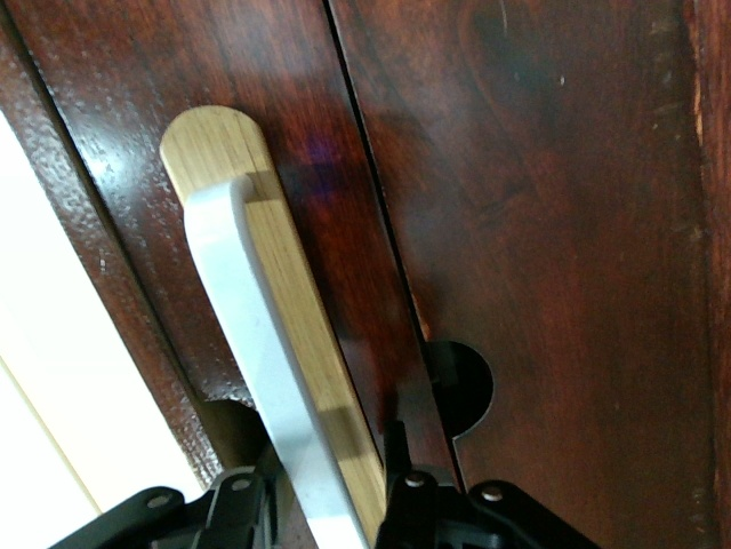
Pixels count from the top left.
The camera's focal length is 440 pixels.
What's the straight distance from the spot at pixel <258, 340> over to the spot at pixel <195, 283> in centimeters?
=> 4.4
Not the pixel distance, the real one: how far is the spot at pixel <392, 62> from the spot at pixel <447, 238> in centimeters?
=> 5.4
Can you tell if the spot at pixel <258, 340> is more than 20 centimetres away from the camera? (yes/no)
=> no
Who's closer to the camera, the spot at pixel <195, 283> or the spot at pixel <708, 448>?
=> spot at pixel <195, 283>
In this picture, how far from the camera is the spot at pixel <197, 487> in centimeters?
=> 16.8
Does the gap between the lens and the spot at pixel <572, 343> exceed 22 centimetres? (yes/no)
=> no
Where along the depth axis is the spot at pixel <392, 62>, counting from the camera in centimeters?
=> 12.5
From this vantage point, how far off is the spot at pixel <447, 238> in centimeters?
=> 14.1
